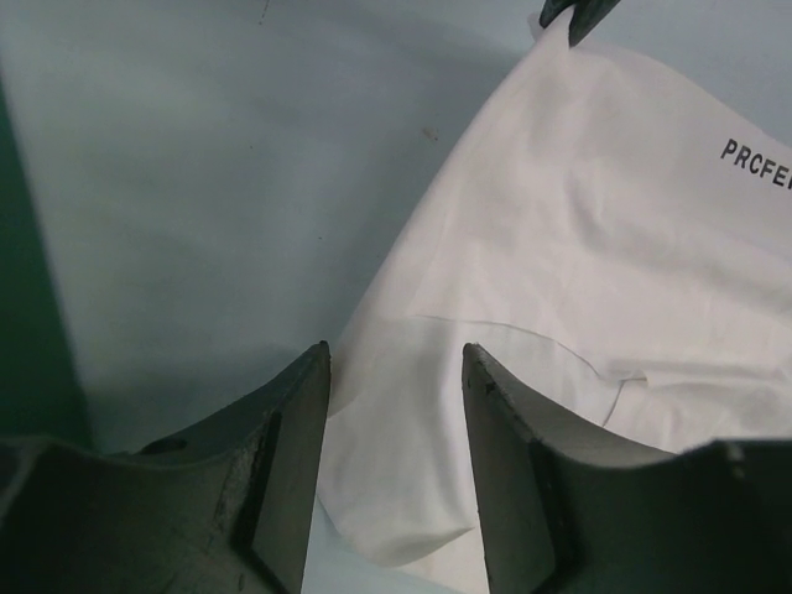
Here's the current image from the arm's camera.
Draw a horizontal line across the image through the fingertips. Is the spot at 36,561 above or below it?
Below.

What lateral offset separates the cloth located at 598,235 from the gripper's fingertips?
Right by 7.9 centimetres.

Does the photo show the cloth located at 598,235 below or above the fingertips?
Above.

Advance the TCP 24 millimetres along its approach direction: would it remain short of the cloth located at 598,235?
Yes.

